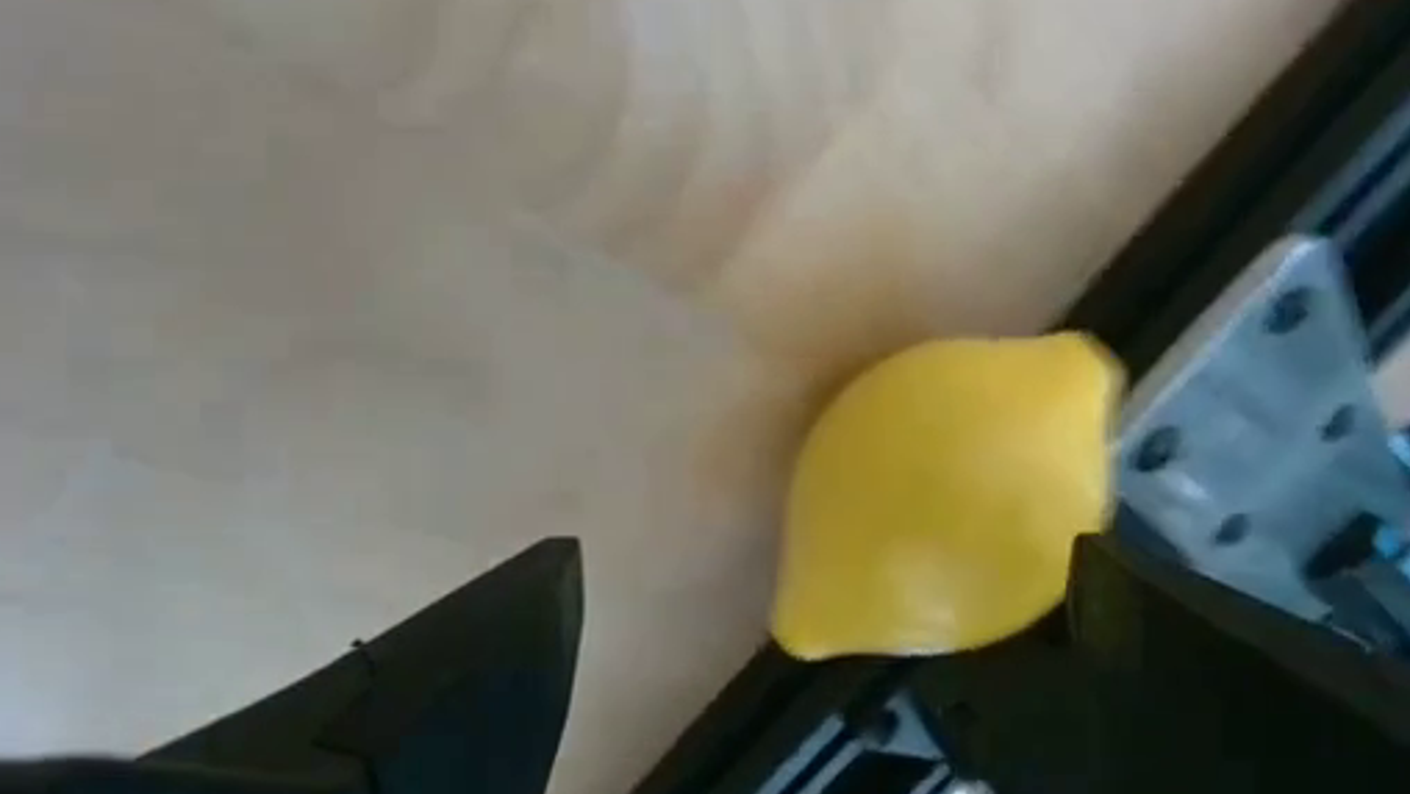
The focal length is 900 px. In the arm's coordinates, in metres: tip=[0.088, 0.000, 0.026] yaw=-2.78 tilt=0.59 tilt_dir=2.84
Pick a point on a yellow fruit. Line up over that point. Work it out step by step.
Yellow fruit: pixel (950, 470)
Going straight down, the gripper lands at: (690, 399)
Error right in the picture ≈ 0.026 m
Error up in the picture ≈ -0.002 m
Picture right, in the arm's axes = (cos(yaw), sin(yaw)) = (cos(-2.78), sin(-2.78)) = (-0.935, -0.354)
Picture up, in the arm's axes = (-sin(yaw), cos(yaw)) = (0.354, -0.935)
Move = error right × picture right + error up × picture up = 0.026 × (-0.935, -0.354) + (-0.002) × (0.354, -0.935) = (-0.025, -0.007) m
Goal = tip + move = (0.088, 0.000) + (-0.025, -0.007) = (0.063, -0.007) m
Distance to move = √((-0.025)² + (-0.007)²) = 0.026 m
Lined up to begin with (within 0.02 m)? 0.026 ≥ 0.02, so no
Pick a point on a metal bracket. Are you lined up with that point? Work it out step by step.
Metal bracket: pixel (1253, 456)
Going straight down, the gripper lands at: (690, 399)
Error right in the picture ≈ 0.104 m
Error up in the picture ≈ -0.033 m
Picture right, in the arm's axes = (cos(yaw), sin(yaw)) = (cos(-2.78), sin(-2.78)) = (-0.935, -0.354)
Picture up, in the arm's axes = (-sin(yaw), cos(yaw)) = (0.354, -0.935)
Move = error right × picture right + error up × picture up = 0.104 × (-0.935, -0.354) + (-0.033) × (0.354, -0.935) = (-0.109, -0.006) m
Goal = tip + move = (0.088, 0.000) + (-0.109, -0.006) = (-0.021, -0.006) m
Distance to move = √((-0.109)² + (-0.006)²) = 0.109 m
Lined up (within 0.02 m)? 0.109 ≥ 0.02, so no
